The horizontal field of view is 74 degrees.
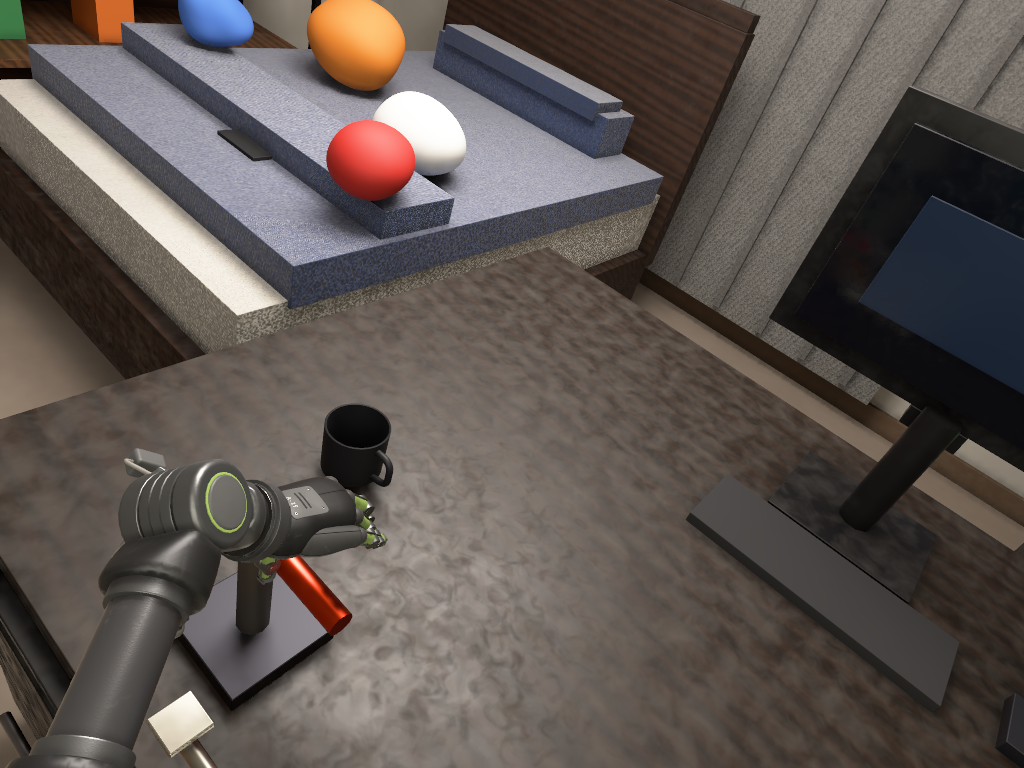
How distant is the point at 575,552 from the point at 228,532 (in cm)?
68.6

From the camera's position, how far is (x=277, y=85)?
84.04 inches

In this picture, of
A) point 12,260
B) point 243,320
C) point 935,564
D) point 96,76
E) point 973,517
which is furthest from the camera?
point 973,517

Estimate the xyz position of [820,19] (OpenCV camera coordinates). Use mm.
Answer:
(1165, -1377, 2554)

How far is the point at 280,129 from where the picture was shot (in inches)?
74.14

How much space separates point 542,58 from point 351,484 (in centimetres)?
255.0

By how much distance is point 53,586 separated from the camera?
0.812 m

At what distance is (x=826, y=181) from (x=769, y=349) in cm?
83.3

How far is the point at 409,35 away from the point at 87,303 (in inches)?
113.18

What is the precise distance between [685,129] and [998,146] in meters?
1.817

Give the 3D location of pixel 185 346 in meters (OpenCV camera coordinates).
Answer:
(-0.806, -0.093, 1.670)

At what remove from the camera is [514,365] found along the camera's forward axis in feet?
4.629

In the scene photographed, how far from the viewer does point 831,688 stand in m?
1.002

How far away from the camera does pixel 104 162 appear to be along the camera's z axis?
1.846m

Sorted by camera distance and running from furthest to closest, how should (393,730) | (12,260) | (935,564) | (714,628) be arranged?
(12,260)
(935,564)
(714,628)
(393,730)

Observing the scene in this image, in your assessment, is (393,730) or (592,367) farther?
(592,367)

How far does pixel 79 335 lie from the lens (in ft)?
7.182

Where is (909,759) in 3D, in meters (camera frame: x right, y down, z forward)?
(0.556, 0.525, 0.945)

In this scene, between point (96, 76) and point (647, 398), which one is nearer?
point (647, 398)

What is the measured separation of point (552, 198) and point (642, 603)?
1542 mm

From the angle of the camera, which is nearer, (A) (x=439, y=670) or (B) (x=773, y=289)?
(A) (x=439, y=670)

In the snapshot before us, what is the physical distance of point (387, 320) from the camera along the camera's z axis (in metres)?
1.412

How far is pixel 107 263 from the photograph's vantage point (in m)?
1.837
